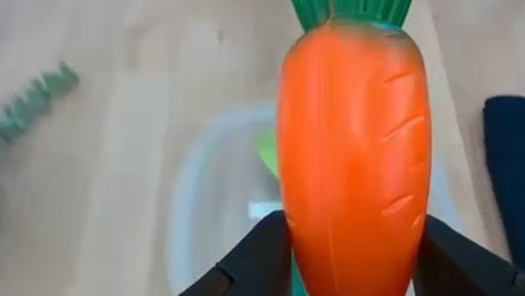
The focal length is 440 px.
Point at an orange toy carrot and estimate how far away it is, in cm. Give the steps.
Location: (353, 111)
Edge pixels: (278, 145), (430, 145)
Size in pixels = 430 - 278 = 152 px
Real size: about 3.3 cm
Distance = focal length * real size / size in pixels = 440 * 3.3 / 152 = 9.6 cm
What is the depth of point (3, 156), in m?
0.310
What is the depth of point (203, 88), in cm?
35.6
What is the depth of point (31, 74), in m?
0.346
